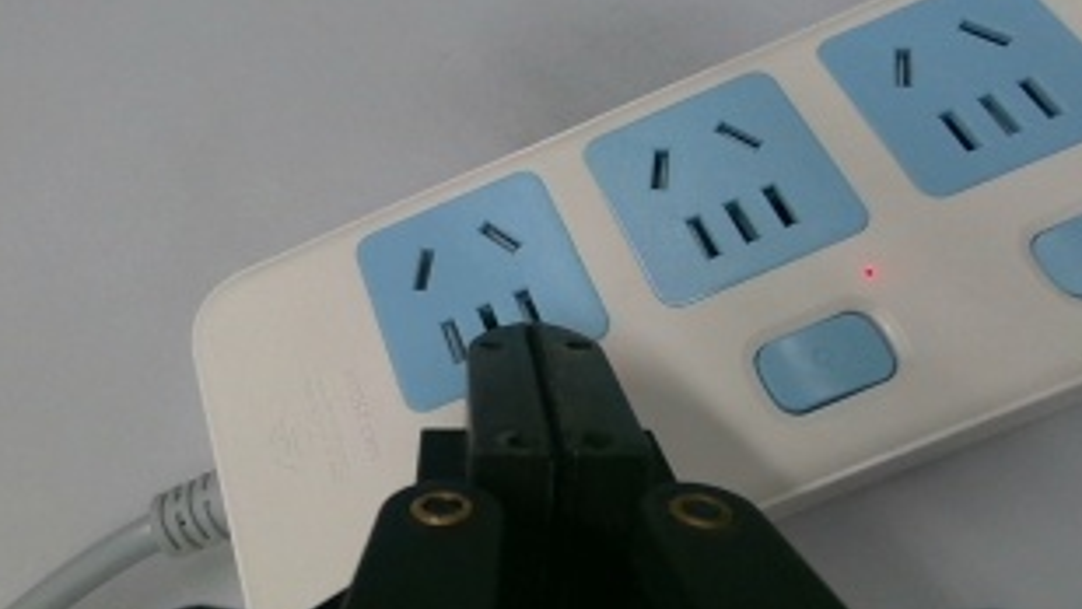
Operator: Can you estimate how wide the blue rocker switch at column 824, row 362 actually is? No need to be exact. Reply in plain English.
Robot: 11 millimetres wide.
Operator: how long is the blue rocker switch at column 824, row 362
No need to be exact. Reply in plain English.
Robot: It's about 18 millimetres long.
